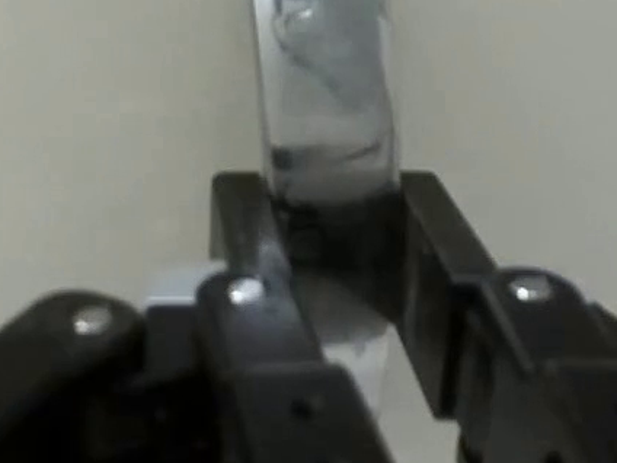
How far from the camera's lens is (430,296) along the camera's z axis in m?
0.15

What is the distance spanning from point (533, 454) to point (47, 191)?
96 mm

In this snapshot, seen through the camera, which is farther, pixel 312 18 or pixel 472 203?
pixel 472 203

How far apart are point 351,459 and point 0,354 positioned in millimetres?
39

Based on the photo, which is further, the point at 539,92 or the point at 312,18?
the point at 539,92

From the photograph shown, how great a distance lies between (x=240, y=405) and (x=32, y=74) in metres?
0.09

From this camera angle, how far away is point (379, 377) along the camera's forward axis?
17.5cm

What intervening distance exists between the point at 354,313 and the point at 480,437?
0.122 feet

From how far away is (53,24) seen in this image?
0.17 metres

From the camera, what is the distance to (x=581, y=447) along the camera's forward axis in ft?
0.33

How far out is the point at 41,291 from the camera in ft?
0.60

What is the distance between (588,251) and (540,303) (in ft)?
0.23

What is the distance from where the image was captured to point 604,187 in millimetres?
196

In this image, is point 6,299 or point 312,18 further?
point 6,299

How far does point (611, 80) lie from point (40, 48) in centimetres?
9.6

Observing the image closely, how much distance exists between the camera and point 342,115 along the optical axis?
0.525 ft

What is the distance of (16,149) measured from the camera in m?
0.17

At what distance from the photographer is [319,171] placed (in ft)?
0.53

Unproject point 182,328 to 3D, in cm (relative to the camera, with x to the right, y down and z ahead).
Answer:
(-1.5, 1.2, 12.8)

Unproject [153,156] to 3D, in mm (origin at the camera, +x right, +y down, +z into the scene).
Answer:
(-26, -13, 179)

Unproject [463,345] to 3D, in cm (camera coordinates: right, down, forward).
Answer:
(1.9, 1.4, 14.0)
